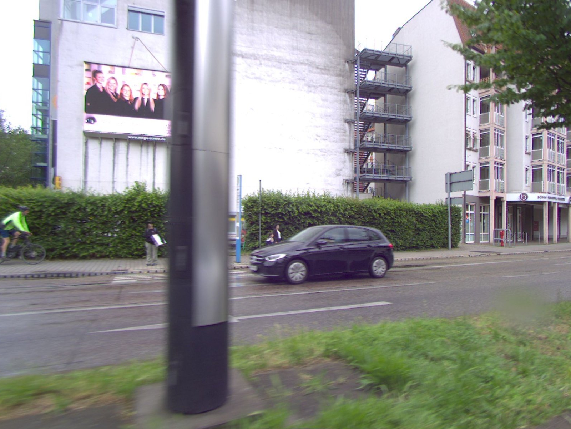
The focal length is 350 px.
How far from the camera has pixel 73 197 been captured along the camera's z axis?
14.2m

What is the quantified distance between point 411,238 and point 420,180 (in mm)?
14196

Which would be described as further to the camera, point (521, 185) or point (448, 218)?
point (521, 185)

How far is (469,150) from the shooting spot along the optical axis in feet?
96.0

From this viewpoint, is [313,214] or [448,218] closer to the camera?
[313,214]

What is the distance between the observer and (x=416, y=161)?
3385 centimetres

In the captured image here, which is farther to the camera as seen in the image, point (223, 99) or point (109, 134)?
point (109, 134)

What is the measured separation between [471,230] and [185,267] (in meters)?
26.0

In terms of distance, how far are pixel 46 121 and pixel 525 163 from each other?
46.6m

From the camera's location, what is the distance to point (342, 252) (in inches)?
386

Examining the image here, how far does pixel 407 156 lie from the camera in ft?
116

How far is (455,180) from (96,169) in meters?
27.3

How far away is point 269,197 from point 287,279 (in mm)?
7772

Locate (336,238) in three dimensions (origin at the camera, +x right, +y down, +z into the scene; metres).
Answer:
(1.52, 0.67, 10.27)

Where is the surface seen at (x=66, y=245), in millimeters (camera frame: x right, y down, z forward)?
(-8721, 1191, 14594)

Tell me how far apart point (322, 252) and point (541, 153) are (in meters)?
30.1

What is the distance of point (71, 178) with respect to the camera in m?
29.3

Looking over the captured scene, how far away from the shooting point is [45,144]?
3736 cm

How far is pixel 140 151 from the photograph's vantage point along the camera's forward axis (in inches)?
1196

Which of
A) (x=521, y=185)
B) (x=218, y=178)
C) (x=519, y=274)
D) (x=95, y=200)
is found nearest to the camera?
(x=218, y=178)

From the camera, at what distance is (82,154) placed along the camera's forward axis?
1159 inches

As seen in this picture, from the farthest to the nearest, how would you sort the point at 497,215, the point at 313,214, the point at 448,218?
the point at 497,215 → the point at 448,218 → the point at 313,214

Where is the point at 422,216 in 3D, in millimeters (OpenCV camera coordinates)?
(8544, 90, 21468)
